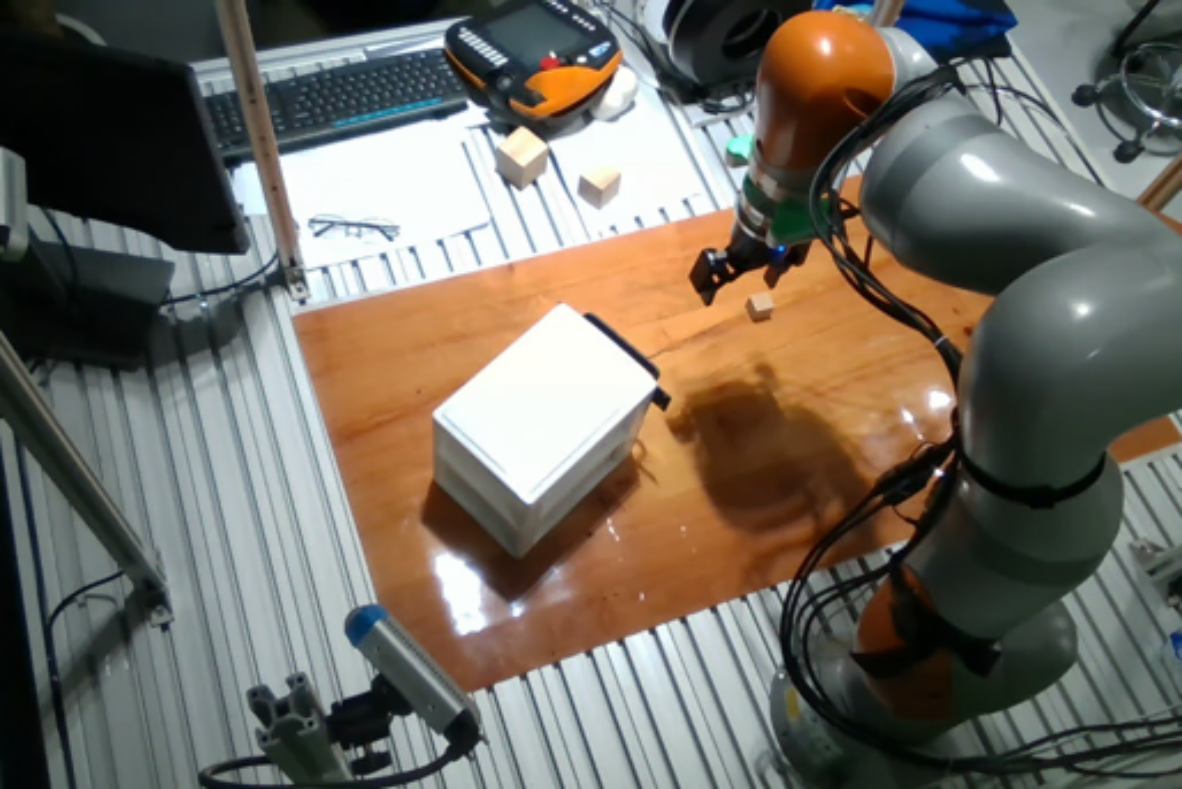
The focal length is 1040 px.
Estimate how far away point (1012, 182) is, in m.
0.817
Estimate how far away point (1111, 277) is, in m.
0.717
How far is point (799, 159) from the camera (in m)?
1.042
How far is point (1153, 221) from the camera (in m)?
0.774
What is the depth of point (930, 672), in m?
0.938
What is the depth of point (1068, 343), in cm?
69.9
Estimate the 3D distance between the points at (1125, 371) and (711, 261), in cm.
59.4
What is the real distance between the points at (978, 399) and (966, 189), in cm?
18.0
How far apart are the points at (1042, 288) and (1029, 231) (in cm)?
10.9
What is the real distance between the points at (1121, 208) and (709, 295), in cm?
57.6
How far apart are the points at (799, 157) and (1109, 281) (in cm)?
39.1
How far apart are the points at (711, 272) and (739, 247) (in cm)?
4.6
